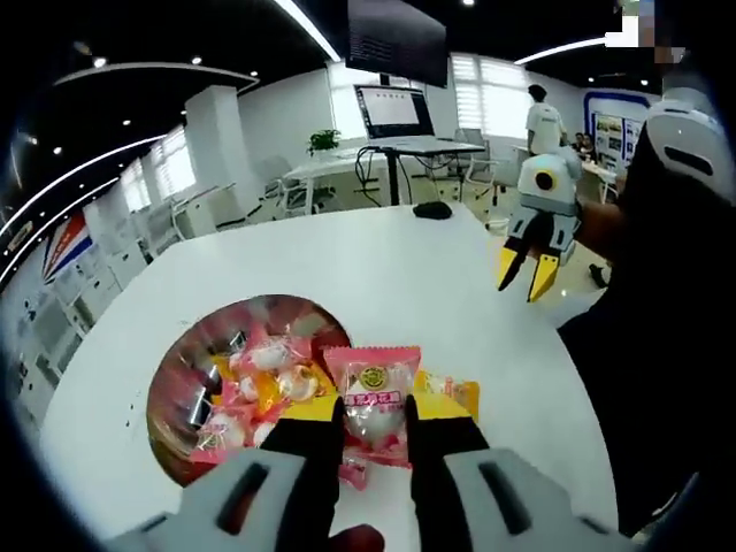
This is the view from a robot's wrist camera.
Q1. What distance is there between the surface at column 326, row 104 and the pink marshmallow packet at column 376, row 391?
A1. Just about 492.6cm.

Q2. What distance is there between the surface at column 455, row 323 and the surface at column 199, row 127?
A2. Just about 458.1cm.

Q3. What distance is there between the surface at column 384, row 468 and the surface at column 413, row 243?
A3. Just about 40.6cm.

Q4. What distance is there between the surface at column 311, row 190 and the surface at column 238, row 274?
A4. Just about 179.3cm.

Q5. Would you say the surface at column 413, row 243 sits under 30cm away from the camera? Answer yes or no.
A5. no

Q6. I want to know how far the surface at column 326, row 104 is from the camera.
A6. The camera is 359.6cm from the surface at column 326, row 104.

